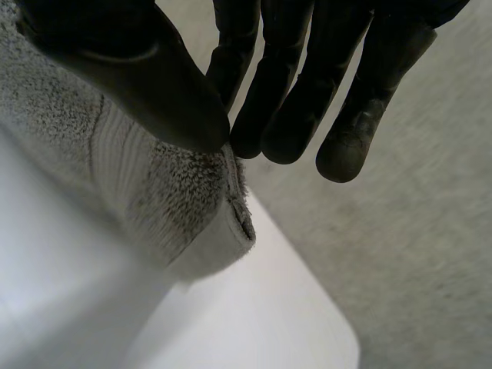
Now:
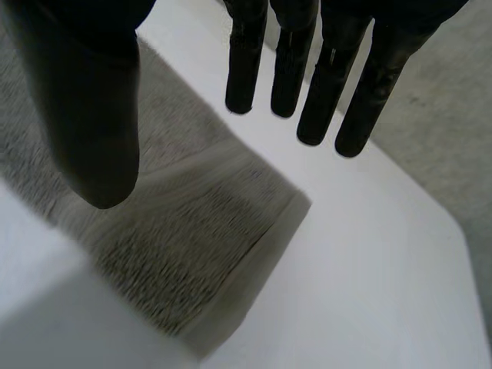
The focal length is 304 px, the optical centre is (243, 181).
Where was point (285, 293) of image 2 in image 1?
out of view
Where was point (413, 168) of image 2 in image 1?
[328, 284]
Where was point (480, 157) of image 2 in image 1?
[378, 286]
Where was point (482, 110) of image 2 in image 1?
[381, 249]
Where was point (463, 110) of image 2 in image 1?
[368, 245]
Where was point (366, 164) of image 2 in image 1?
[282, 281]
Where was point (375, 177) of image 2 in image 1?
[287, 296]
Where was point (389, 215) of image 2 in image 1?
[288, 336]
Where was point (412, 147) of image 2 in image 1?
[328, 266]
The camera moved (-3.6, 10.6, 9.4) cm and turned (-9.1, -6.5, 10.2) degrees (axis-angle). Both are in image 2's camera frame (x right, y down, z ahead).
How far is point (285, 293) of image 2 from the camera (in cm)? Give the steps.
Same point in image 1: out of view, so can't triangulate
Depth: about 22.4 cm
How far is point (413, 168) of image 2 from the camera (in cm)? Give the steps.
Same point in image 1: (328, 284)
Lens distortion: small
Without the rotation = (328, 284) rotated by (9.1, 6.5, -10.2) degrees = (376, 216)
Disparity in y = 216 - 168 = 48 px
Pixels from centre = 216 - 181 = 35 px
Depth = (focal length * move down - pixels from centre * move ahead) / disparity = (304 * 10.6 - 35 * 9.4) / 48 = (3222.4 - 329) / 48 = 2893.4 / 48 = 60.3 cm
